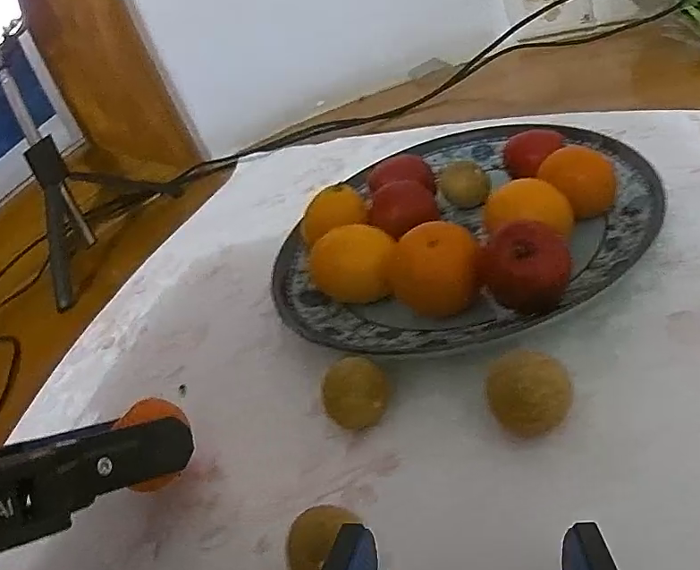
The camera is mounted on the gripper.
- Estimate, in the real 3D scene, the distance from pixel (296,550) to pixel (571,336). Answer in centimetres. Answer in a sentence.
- Taking depth into account, pixel (296,550) and pixel (571,336) are 11.5 cm apart.
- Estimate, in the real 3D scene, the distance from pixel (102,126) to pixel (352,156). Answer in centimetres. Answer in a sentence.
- Taking depth into account, pixel (102,126) and pixel (352,156) are 28.0 cm apart.
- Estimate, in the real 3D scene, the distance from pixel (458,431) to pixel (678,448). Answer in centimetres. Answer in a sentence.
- Taking depth into account, pixel (458,431) and pixel (678,448) are 6.9 cm apart.
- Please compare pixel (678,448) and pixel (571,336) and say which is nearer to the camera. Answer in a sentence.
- Looking at pixel (678,448) and pixel (571,336), the camera sits closer to pixel (678,448).
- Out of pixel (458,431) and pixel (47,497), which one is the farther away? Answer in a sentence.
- Between pixel (458,431) and pixel (47,497), the one lying at greater depth is pixel (458,431).
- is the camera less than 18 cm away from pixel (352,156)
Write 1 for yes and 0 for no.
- 0
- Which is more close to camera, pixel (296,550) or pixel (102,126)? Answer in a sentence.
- Depth-wise, of pixel (296,550) and pixel (102,126), the nearer is pixel (296,550).
